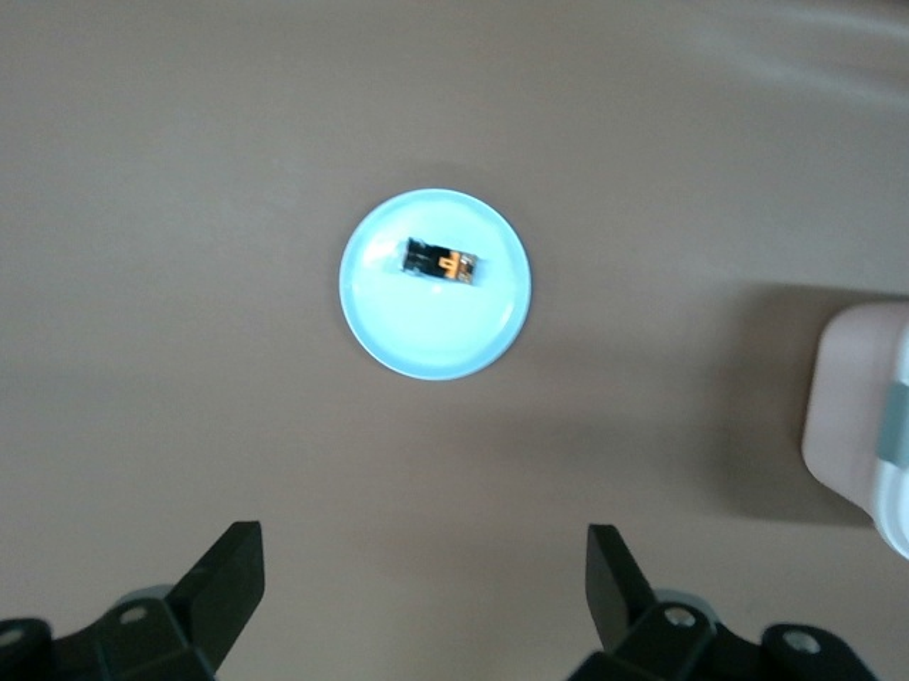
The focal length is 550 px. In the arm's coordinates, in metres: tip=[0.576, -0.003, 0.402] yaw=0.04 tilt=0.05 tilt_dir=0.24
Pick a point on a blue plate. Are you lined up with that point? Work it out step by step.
Blue plate: pixel (433, 329)
Spot straight below the gripper: (431, 378)
Offset right in the picture ~ 0.004 m
Offset up in the picture ~ 0.049 m
Picture right, in the arm's axes = (cos(yaw), sin(yaw)) = (cos(0.04), sin(0.04)) = (0.999, 0.040)
Picture up, in the arm's axes = (-sin(yaw), cos(yaw)) = (-0.040, 0.999)
Move = offset right * picture right + offset up * picture up = 0.004 * (0.999, 0.040) + 0.049 * (-0.040, 0.999) = (0.002, 0.049) m
Goal = tip + move = (0.576, -0.003) + (0.002, 0.049) = (0.578, 0.046) m
Distance to move = sqrt(0.002**2 + 0.049**2) = 0.049 m
Lined up (within 0.02 m)? 0.049 >= 0.02, so no
